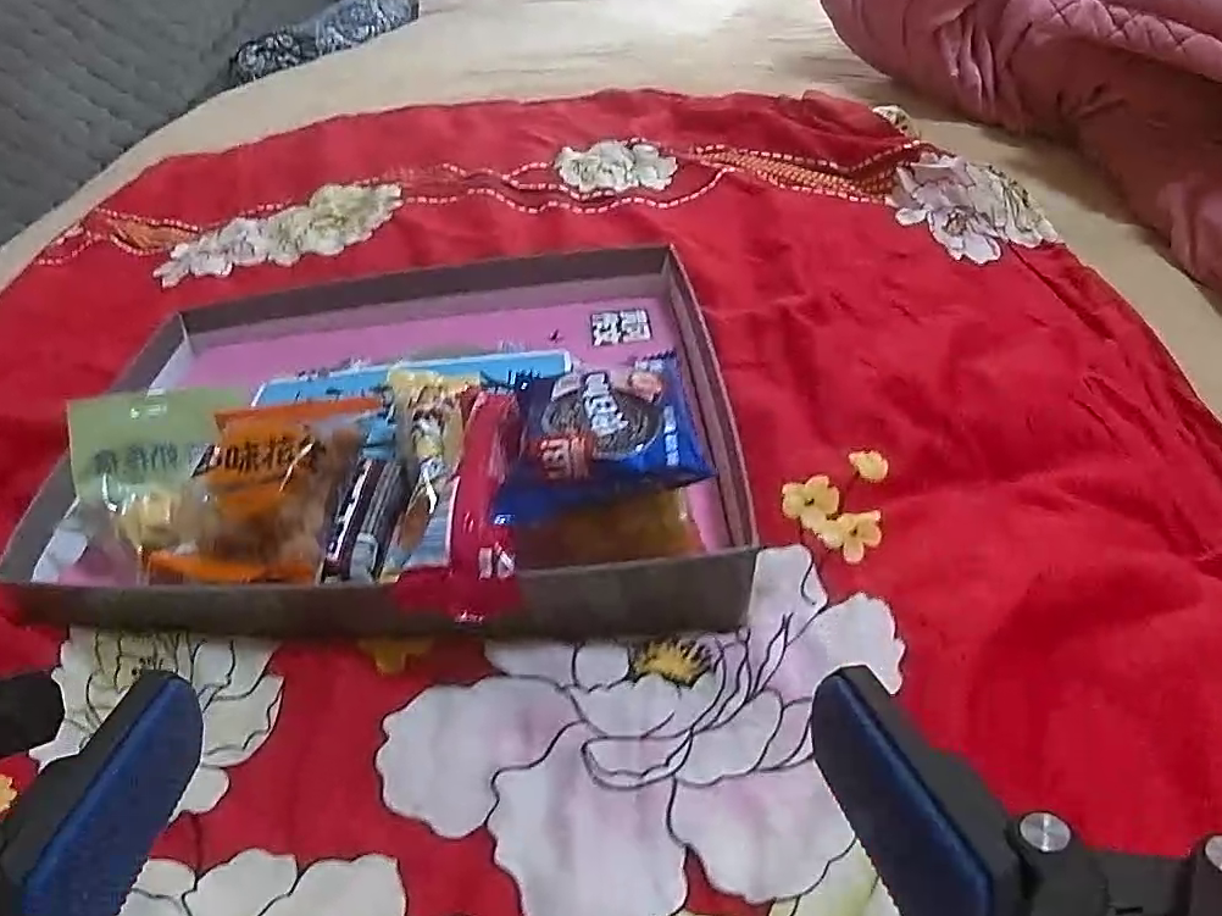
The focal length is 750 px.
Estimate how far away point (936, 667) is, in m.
0.20
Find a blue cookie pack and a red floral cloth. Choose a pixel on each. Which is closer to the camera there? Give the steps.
Blue cookie pack: at (596, 434), depth: about 23.3 cm
Red floral cloth: at (1078, 583), depth: about 20.9 cm
Comparison: 20.9 < 23.3
Answer: red floral cloth
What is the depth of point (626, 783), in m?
0.20
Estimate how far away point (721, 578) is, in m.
0.23
